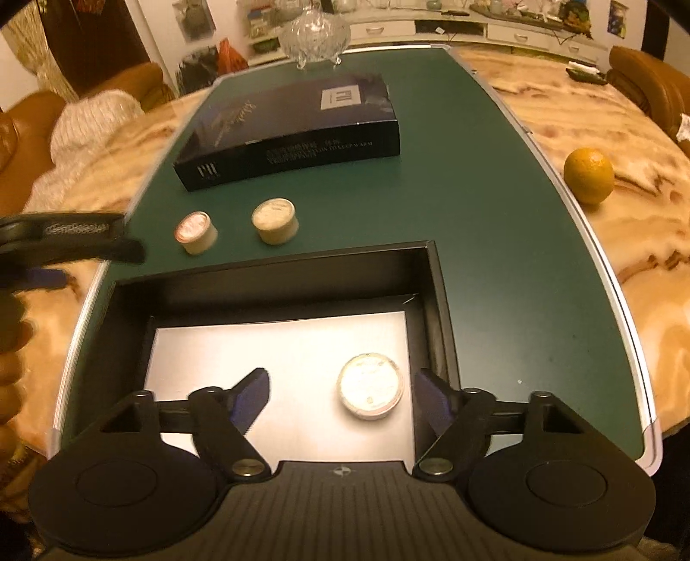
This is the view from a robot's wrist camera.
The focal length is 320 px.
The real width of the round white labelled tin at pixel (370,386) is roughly 1.6 in.
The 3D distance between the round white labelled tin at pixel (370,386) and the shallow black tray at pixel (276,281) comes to 4.0 in.
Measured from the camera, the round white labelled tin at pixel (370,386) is 7.6 in away.
